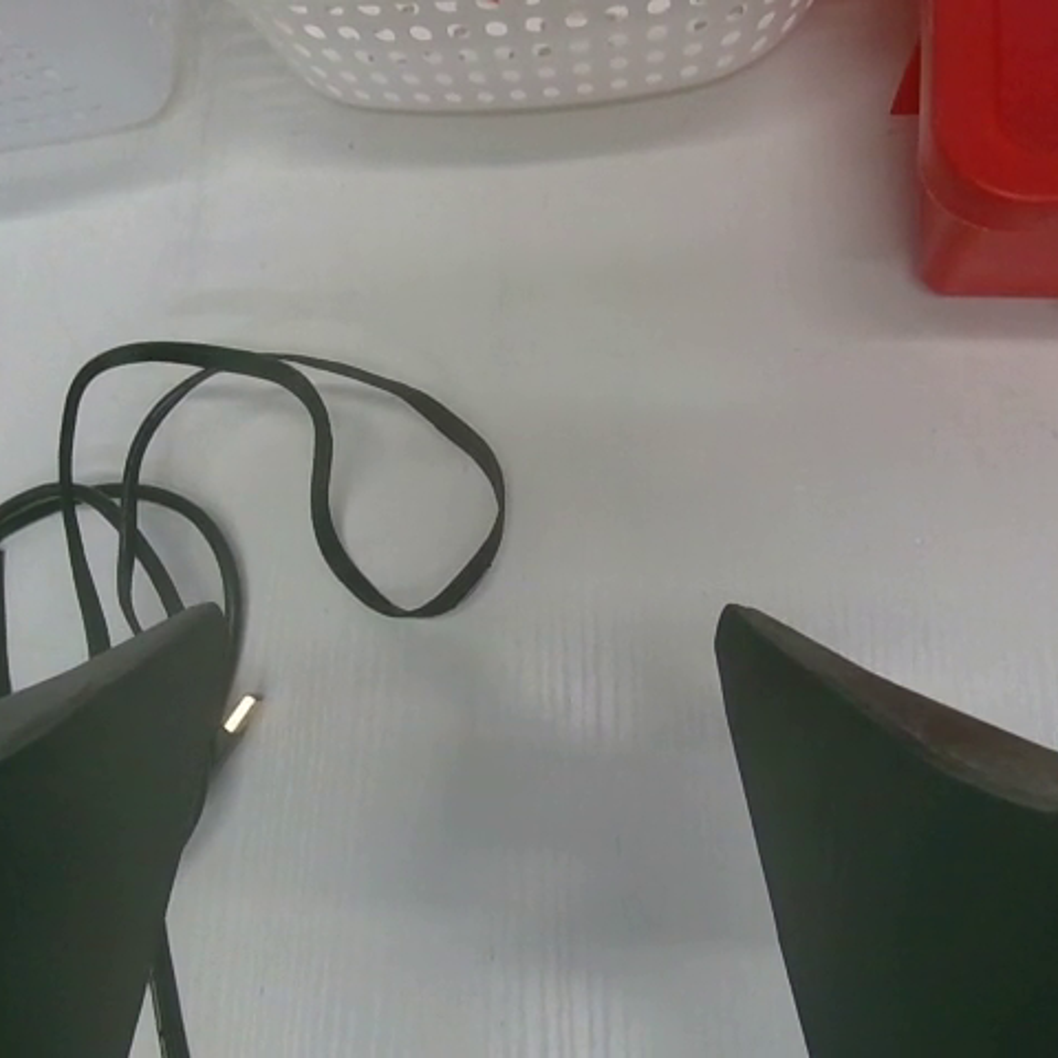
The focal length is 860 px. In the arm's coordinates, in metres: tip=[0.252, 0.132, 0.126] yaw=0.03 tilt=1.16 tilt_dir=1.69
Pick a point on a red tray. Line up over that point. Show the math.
Red tray: pixel (1043, 155)
Spot straight below the gripper: (553, 698)
Offset right in the picture ≈ 0.120 m
Offset up in the picture ≈ 0.105 m
Picture right, in the arm's axes = (cos(yaw), sin(yaw)) = (cos(0.03), sin(0.03)) = (1.000, 0.030)
Picture up, in the arm's axes = (-sin(yaw), cos(yaw)) = (-0.030, 1.000)
Move = offset right × picture right + offset up × picture up = 0.120 × (1.000, 0.030) + 0.105 × (-0.030, 1.000) = (0.117, 0.109) m
Target = tip + move = (0.252, 0.132) + (0.117, 0.109) = (0.369, 0.241) m
Length of the move = √(0.117² + 0.109²) = 0.160 m
Lined up to begin with (within 0.02 m)? 0.160 ≥ 0.02, so no
